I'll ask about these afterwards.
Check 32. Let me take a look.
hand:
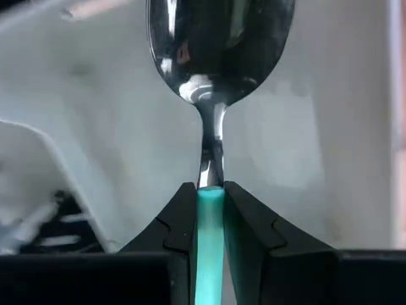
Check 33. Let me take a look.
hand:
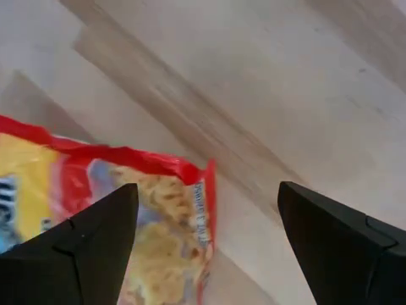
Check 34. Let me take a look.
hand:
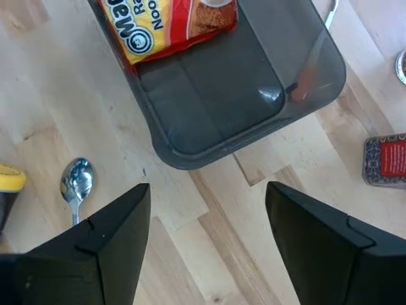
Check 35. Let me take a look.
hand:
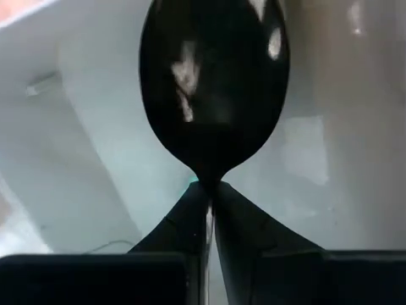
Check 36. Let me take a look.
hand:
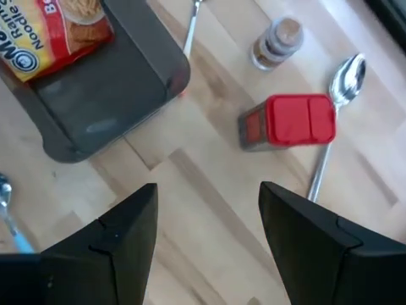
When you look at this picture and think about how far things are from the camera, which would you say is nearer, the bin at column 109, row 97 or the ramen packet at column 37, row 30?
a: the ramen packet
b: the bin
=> a: the ramen packet
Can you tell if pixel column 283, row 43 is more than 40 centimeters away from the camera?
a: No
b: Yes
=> a: No
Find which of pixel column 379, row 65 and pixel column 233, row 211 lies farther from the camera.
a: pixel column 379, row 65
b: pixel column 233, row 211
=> a: pixel column 379, row 65
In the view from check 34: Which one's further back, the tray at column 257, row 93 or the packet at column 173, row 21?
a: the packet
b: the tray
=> b: the tray
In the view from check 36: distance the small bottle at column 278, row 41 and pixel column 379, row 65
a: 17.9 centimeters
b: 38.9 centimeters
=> a: 17.9 centimeters
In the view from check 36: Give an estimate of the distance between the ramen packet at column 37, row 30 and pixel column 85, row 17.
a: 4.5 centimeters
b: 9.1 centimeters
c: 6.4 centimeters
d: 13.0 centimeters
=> a: 4.5 centimeters
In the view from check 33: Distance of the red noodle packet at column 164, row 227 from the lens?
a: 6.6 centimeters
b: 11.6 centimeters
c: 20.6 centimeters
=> b: 11.6 centimeters
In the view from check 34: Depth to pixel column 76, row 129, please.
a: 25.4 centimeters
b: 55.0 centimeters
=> a: 25.4 centimeters
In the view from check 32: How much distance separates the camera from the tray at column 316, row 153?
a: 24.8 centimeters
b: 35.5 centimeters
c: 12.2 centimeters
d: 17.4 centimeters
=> d: 17.4 centimeters
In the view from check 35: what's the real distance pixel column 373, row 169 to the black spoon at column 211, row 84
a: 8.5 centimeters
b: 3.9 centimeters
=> a: 8.5 centimeters
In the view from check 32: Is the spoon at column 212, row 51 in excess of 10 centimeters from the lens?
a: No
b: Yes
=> a: No
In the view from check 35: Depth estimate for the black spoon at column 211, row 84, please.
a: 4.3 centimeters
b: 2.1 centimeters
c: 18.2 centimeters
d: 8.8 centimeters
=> d: 8.8 centimeters
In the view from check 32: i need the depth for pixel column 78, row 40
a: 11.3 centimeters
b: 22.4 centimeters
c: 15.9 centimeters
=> c: 15.9 centimeters
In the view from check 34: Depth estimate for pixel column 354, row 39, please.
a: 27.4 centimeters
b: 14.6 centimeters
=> a: 27.4 centimeters
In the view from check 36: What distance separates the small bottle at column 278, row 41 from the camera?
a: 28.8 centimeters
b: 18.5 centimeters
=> a: 28.8 centimeters
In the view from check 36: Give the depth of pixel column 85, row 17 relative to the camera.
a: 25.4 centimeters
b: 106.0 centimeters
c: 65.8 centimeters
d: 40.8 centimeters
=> a: 25.4 centimeters
